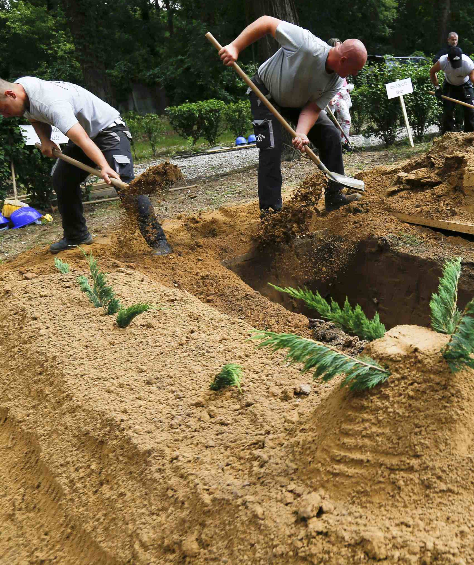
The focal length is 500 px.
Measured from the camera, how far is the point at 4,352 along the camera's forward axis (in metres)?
3.14

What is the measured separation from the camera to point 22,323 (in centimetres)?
325

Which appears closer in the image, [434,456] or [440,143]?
[434,456]

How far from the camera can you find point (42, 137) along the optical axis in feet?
14.4

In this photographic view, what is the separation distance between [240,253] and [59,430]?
103 inches

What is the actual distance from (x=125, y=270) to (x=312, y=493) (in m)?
2.71

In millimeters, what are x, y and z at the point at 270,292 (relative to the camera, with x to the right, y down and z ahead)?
(296, 90, 4472)

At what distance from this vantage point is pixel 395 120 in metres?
10.6

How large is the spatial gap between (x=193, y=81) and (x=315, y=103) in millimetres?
23097

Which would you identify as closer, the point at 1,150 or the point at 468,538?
the point at 468,538

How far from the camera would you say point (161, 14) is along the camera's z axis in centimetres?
3083

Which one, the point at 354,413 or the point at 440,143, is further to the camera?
the point at 440,143

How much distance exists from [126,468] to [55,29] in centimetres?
2826

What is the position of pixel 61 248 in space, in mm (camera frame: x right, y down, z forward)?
(-1670, -324, 4714)

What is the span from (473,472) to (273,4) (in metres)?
9.14

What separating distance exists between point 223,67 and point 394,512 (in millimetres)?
25207

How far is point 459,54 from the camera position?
9.39 meters

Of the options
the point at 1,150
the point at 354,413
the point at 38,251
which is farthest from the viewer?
the point at 1,150

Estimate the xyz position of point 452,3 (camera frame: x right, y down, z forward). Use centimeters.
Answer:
(1103, -1430, 2622)

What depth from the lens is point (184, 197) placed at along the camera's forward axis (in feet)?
25.0

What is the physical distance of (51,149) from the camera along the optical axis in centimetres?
433

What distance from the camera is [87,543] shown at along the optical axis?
1816 mm

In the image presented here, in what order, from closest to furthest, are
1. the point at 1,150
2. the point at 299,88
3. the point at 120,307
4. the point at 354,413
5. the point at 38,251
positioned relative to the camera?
1. the point at 354,413
2. the point at 120,307
3. the point at 299,88
4. the point at 38,251
5. the point at 1,150
